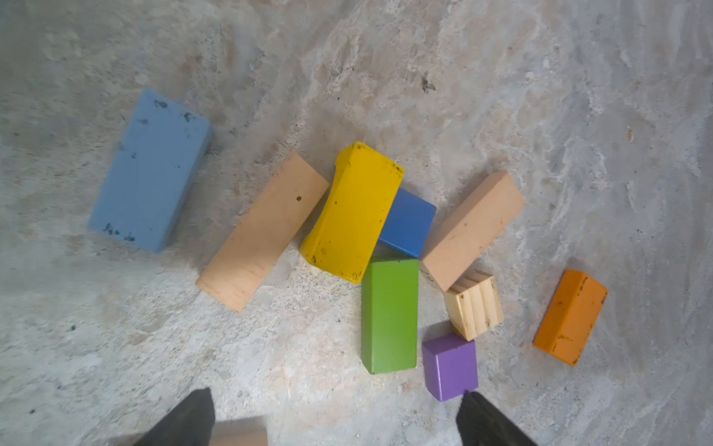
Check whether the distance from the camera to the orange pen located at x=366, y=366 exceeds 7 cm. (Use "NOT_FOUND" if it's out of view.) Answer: NOT_FOUND
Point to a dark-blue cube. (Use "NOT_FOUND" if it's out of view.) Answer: x=408, y=223
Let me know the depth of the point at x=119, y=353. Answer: Somewhere near 14 cm.
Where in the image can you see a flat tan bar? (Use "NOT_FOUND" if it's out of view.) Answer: x=262, y=232
